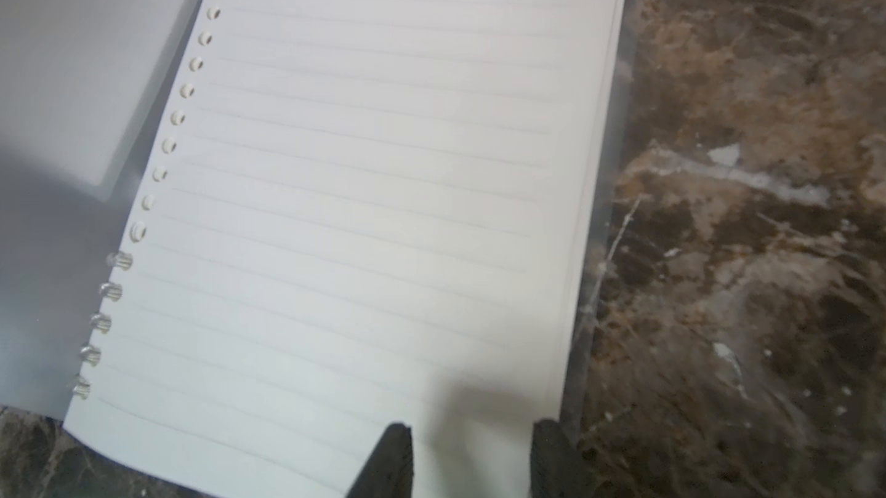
In the plane normal to the approach direction, the tool must move to align with the lined page by 3.5 centimetres left and 2.6 centimetres up.
The z-distance from the camera to the lined page is 12.4 centimetres.
